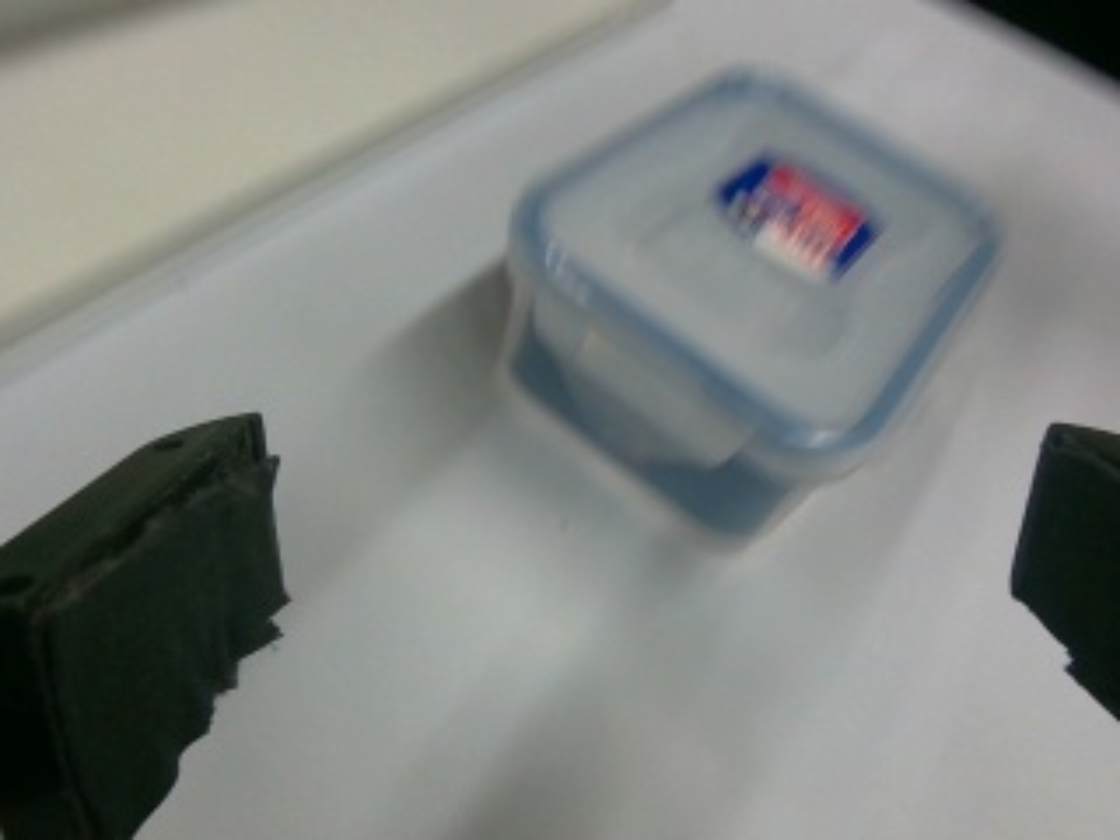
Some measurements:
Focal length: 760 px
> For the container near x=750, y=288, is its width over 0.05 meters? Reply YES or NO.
YES
